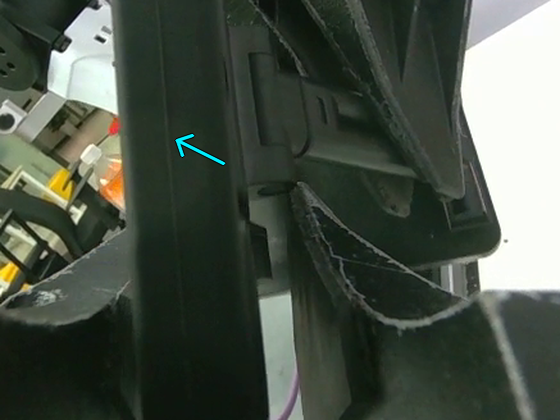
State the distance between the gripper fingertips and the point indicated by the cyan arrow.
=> 8.1 centimetres
